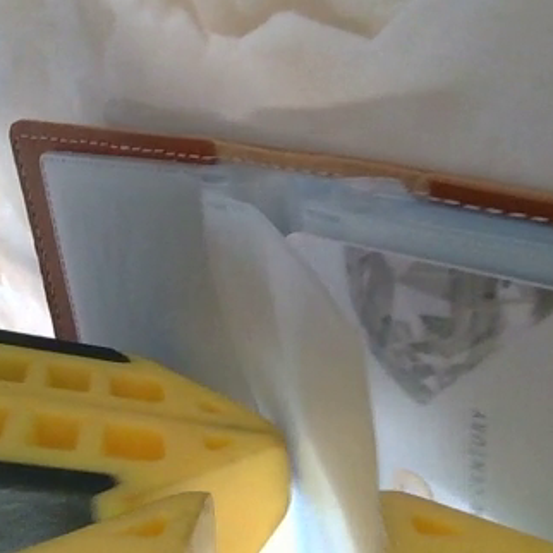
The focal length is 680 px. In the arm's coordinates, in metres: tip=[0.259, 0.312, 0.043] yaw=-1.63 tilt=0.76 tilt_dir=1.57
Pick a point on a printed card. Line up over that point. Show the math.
Printed card: at (510, 364)
Going straight down, the gripper lands at: (388, 440)
Error right in the image ~ 0.016 m
Error up in the image ~ 0.021 m
Image right, in the arm's axes = (cos(yaw), sin(yaw)) = (cos(-1.63), sin(-1.63)) = (-0.059, -0.998)
Image up, in the arm's axes = (-sin(yaw), cos(yaw)) = (0.998, -0.059)
Move = error right * image right + error up * image up = 0.016 * (-0.059, -0.998) + 0.021 * (0.998, -0.059) = (0.020, -0.017) m
Target = tip + move = (0.259, 0.312) + (0.020, -0.017) = (0.279, 0.295) m
Distance to move = sqrt(0.020**2 + (-0.017)**2) = 0.026 m
Lined up to begin with (within 0.02 m)? 0.026 >= 0.02, so no
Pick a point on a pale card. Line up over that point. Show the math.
Pale card: at (296, 364)
Going straight down, the gripper lands at: (388, 440)
Error right in the image ~ -0.021 m
Error up in the image ~ 0.004 m
Image right, in the arm's axes = (cos(yaw), sin(yaw)) = (cos(-1.63), sin(-1.63)) = (-0.059, -0.998)
Image up, in the arm's axes = (-sin(yaw), cos(yaw)) = (0.998, -0.059)
Move = error right * image right + error up * image up = -0.021 * (-0.059, -0.998) + 0.004 * (0.998, -0.059) = (0.005, 0.021) m
Target = tip + move = (0.259, 0.312) + (0.005, 0.021) = (0.264, 0.333) m
Distance to move = sqrt(0.005**2 + 0.021**2) = 0.022 m
Lined up to begin with (within 0.02 m)? 0.022 >= 0.02, so no
